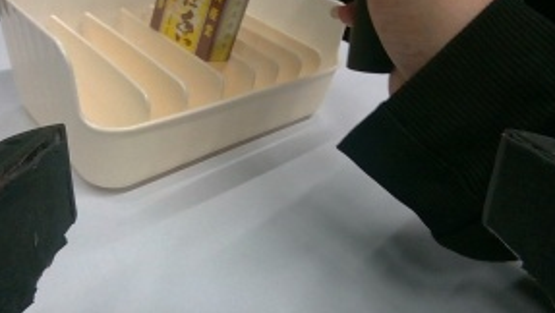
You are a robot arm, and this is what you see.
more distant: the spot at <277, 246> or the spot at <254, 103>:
the spot at <254, 103>
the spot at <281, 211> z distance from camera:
10.3 inches
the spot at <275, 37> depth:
13.2 inches
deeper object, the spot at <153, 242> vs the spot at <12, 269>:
the spot at <153, 242>
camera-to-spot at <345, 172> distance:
12.2 inches
